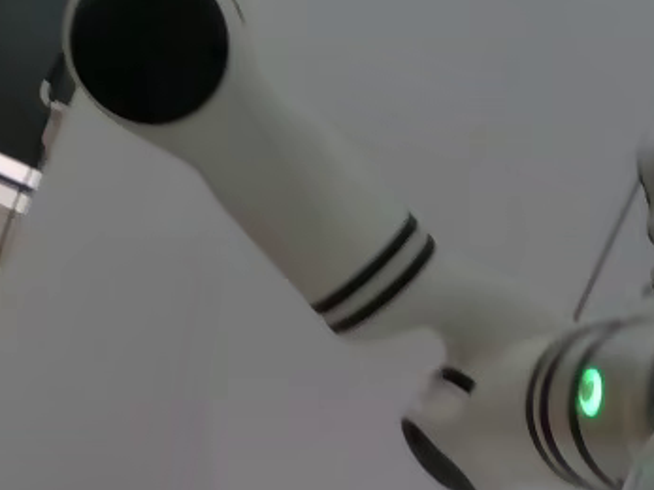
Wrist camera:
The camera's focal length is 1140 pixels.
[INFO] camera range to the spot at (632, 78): 77.2 centimetres
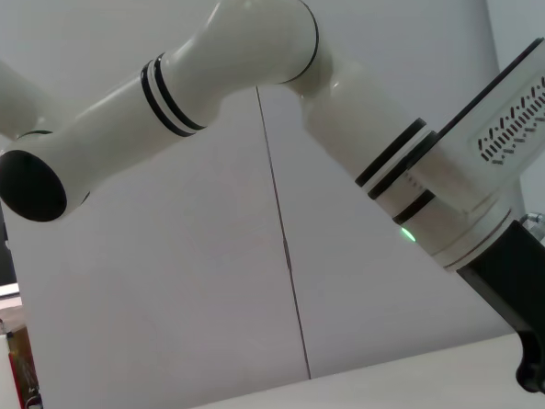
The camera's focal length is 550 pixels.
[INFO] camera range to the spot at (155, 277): 81.8 centimetres
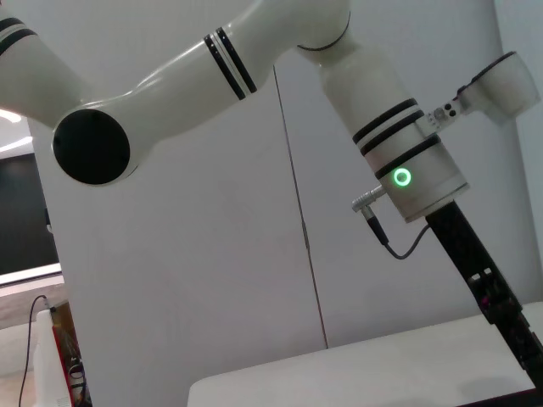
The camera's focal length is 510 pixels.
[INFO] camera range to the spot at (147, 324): 82.4 centimetres
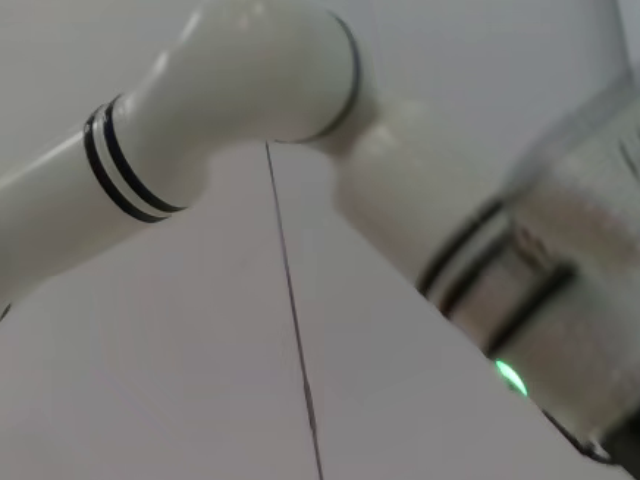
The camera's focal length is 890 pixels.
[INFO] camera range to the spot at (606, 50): 86.6 centimetres
